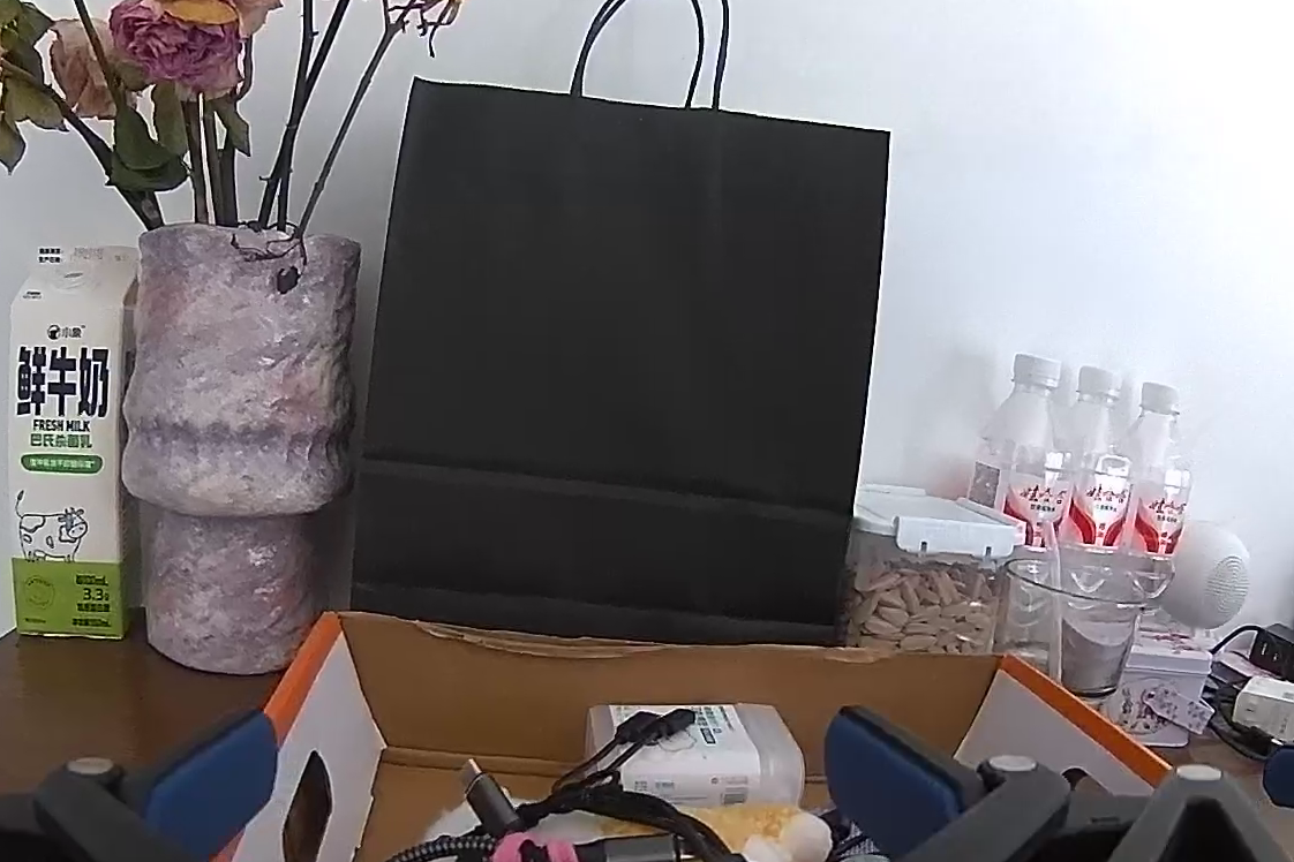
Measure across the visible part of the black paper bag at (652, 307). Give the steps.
Real span ≈ 24.5 cm
Endpoints: (383, 276), (872, 333)
Span in the image = √((872 - 383)² + (333 - 276)²) = 492 px
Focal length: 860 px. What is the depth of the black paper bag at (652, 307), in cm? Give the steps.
Depth = focal length × real span / span in the image = 860 × 24.5 / 492 = 42.8 cm
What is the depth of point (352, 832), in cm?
29.5
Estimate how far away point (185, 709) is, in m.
0.40
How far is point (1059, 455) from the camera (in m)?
0.49
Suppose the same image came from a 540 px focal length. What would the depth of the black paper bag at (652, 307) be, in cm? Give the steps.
Depth = focal length × real span / span in the image = 540 × 24.5 / 492 = 26.9 cm
